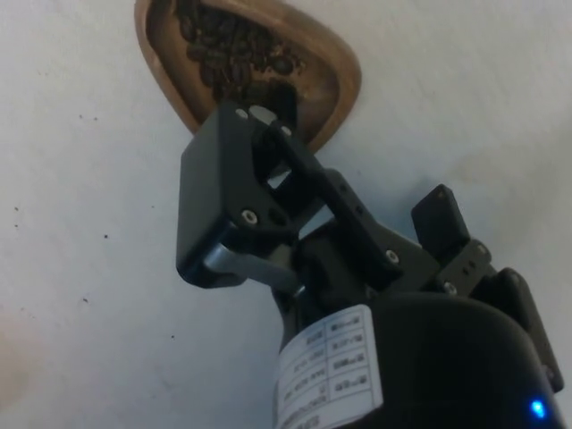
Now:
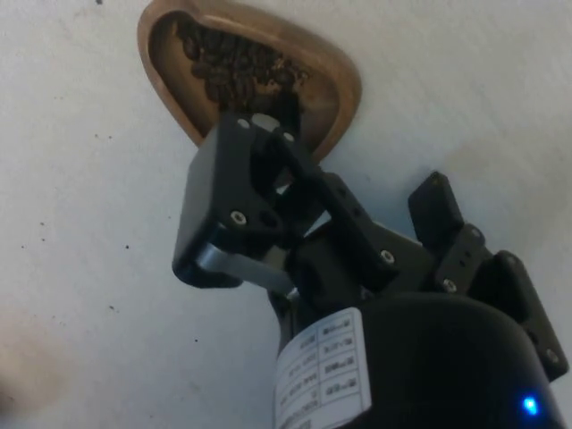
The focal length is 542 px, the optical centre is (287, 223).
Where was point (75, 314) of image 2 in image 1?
[45, 305]
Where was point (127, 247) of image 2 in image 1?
[106, 236]
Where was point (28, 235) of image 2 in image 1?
[0, 220]
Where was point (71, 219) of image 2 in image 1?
[48, 204]
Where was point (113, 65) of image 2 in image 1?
[104, 42]
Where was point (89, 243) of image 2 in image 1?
[66, 231]
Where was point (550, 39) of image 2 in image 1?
[548, 41]
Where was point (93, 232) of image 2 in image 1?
[70, 219]
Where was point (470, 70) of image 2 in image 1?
[468, 68]
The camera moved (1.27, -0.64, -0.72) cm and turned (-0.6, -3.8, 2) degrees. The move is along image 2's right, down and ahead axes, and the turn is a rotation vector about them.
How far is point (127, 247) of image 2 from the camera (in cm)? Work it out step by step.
Same point in image 1: (106, 236)
Lens distortion: small
Corrected for the turn = (106, 236) rotated by (0.6, 3.8, -2) degrees = (146, 236)
Disparity in x = 146 - 127 = 19 px
Pixels from centre = 146 - 287 = -141 px
Depth = (focal length · move right - pixels from centre · move ahead) / disparity = (542 · 1.27 - (-141) · (-0.72)) / 19 = (688.34 - 101.52) / 19 = 586.82 / 19 = 30.9 cm
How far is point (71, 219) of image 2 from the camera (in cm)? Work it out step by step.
Same point in image 1: (48, 204)
Lens distortion: small
Corrected for the turn = (48, 204) rotated by (0.6, 3.8, -2) degrees = (89, 206)
Disparity in x = 89 - 71 = 18 px
Pixels from centre = 89 - 287 = -198 px
Depth = (focal length · move right - pixels from centre · move ahead) / disparity = (542 · 1.27 - (-198) · (-0.72)) / 18 = (688.34 - 142.56) / 18 = 545.78 / 18 = 30.3 cm
